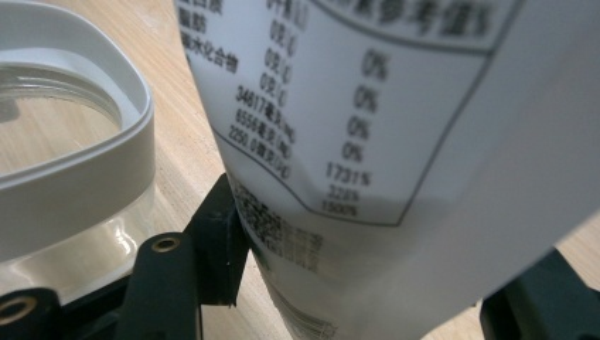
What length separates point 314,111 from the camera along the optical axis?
4.4 cm

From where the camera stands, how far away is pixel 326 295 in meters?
0.073

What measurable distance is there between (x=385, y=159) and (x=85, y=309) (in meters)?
0.068

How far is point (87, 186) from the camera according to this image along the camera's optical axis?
0.293 ft

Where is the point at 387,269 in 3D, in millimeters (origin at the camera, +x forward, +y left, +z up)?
(60, -17, -20)

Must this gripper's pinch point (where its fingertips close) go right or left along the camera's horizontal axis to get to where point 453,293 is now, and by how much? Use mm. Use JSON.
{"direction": "right", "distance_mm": 21}

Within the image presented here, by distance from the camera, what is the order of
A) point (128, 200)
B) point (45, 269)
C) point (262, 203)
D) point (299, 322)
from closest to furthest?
point (262, 203), point (299, 322), point (128, 200), point (45, 269)

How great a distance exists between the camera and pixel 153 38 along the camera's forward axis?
11.15 inches

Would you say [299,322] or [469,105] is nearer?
[469,105]

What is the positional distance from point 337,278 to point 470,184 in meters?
0.035

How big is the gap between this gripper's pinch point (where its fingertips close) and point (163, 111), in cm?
17.5

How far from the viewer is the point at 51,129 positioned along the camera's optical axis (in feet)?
0.635

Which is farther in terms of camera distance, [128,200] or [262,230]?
[128,200]

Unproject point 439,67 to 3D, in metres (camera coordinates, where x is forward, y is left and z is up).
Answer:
(0.036, -0.016, 0.012)

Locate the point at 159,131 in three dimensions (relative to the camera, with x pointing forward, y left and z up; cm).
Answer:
(22.2, 10.2, 2.8)

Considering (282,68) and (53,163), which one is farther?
(53,163)

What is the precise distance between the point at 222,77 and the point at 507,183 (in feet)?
0.149

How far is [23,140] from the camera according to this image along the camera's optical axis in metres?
0.182

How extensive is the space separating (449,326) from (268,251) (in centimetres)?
19.5

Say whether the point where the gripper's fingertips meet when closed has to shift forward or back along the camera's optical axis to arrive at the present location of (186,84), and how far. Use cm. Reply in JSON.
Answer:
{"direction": "forward", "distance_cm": 15.0}

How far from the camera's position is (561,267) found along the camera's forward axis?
0.064 m

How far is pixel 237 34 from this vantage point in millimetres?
45

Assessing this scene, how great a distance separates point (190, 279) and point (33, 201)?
0.054 m

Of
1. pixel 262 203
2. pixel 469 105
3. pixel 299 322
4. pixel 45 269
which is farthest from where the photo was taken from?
pixel 45 269

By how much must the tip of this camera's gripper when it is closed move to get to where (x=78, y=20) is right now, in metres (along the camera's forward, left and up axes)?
(0.003, 0.092, 0.063)

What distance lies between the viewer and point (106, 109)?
0.124 metres

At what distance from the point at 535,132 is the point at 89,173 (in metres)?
0.102
